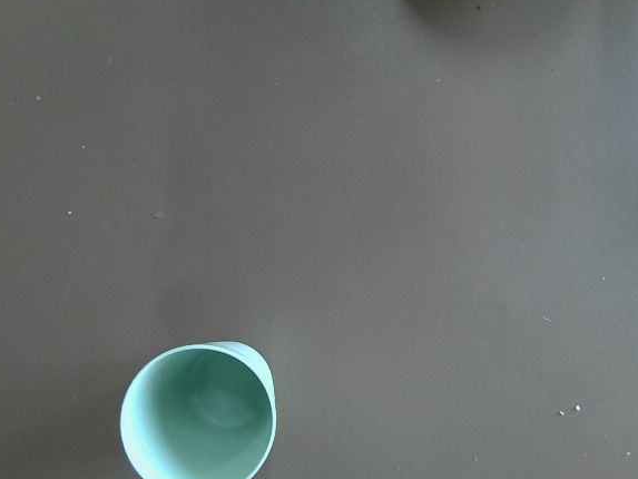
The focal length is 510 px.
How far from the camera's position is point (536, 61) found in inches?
13.68

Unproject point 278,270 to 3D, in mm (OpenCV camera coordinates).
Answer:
(-27, 20, 343)

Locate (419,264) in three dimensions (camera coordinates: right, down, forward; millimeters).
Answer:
(67, 17, 342)

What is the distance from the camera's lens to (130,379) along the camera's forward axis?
341mm

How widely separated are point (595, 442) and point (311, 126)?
0.921 feet

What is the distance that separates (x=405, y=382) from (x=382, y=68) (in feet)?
0.69

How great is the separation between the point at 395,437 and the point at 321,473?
54mm

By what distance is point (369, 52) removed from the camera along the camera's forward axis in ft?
1.15

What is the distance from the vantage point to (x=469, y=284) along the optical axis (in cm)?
34.0

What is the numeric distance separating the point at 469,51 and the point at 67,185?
0.29 meters

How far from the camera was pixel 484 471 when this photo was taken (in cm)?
33.4

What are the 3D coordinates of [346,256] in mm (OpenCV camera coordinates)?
(19, 11, 343)

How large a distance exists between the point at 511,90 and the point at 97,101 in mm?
281

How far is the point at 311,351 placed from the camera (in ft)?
1.11

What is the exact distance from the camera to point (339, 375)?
339mm

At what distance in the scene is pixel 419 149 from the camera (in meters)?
0.35

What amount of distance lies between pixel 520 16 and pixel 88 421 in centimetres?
39.7

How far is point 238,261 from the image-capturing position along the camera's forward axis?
34.4 centimetres
